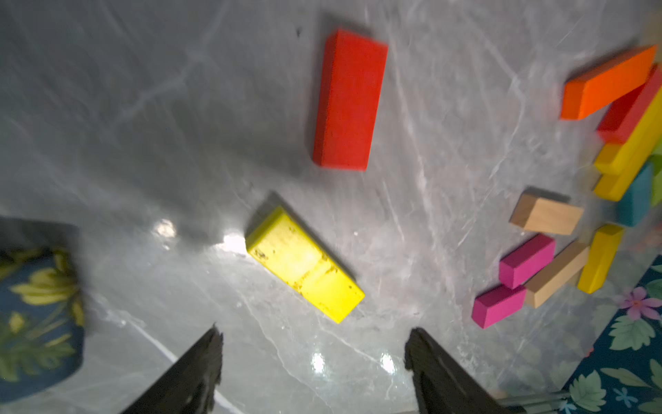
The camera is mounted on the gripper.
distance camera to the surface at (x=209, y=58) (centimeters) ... 10.3
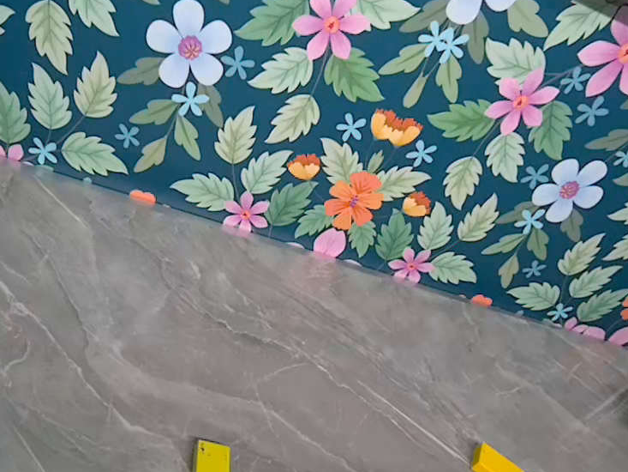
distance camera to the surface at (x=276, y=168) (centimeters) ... 69.3
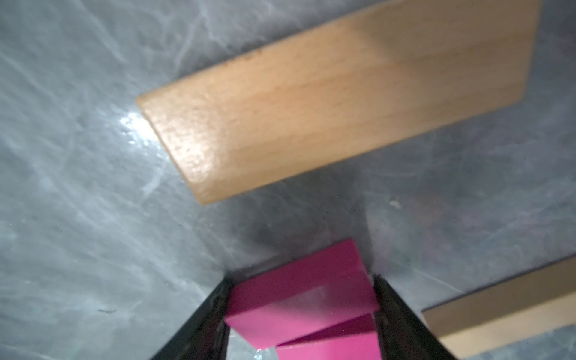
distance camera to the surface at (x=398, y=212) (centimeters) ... 8.2
